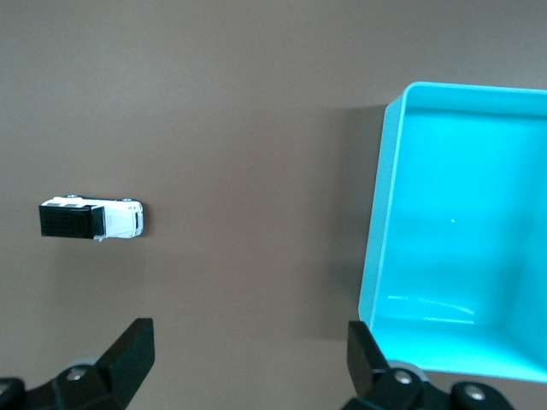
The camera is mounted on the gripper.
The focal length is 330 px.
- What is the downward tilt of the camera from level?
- 78 deg
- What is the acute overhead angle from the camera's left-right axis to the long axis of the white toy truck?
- 4 deg
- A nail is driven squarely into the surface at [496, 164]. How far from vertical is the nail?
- 1 deg
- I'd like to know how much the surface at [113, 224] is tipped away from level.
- 13 deg
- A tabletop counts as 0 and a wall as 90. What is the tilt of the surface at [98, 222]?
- 56 deg
